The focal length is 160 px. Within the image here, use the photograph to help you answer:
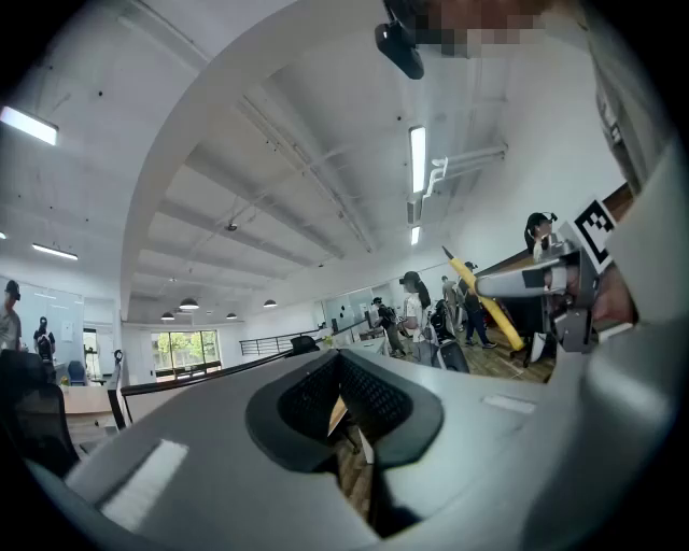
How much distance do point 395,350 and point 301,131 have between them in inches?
179.53

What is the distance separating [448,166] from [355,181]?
1.625 metres

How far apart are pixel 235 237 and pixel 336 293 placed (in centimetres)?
397.8

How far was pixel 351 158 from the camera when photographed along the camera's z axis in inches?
90.55

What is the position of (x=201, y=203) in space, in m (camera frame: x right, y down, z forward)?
(-2.803, -1.417, 2.473)

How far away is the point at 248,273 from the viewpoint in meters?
5.905

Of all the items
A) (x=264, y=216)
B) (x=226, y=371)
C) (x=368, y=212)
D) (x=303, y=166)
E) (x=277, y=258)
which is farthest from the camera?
(x=277, y=258)

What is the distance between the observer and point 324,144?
1.967m

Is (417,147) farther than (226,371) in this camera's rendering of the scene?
Yes

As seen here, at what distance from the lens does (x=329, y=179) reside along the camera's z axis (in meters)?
2.465

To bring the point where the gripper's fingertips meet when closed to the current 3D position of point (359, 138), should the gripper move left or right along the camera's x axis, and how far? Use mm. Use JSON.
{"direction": "right", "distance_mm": 220}

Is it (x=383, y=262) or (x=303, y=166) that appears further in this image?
(x=383, y=262)

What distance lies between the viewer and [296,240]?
4.882 m

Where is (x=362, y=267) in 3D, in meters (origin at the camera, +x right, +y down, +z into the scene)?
(0.743, -0.303, 6.315)

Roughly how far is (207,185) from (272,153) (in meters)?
1.373

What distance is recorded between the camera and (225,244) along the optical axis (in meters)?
3.937

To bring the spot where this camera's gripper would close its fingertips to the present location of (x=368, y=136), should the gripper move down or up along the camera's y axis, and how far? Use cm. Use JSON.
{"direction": "up", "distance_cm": 207.7}

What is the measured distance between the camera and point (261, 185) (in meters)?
2.523

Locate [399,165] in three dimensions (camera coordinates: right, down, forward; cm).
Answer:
(102.8, -200.1, 254.0)

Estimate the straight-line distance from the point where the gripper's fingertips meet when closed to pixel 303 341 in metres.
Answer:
1.806

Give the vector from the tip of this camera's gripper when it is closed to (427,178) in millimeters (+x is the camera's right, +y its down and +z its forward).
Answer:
(1345, -1609, 2097)

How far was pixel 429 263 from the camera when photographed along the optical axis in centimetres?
564.5

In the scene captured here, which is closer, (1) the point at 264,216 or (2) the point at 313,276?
(1) the point at 264,216

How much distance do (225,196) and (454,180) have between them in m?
4.584

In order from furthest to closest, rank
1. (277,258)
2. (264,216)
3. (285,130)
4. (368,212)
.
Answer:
(277,258)
(368,212)
(264,216)
(285,130)

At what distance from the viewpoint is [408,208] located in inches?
114.89

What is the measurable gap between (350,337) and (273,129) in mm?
3512
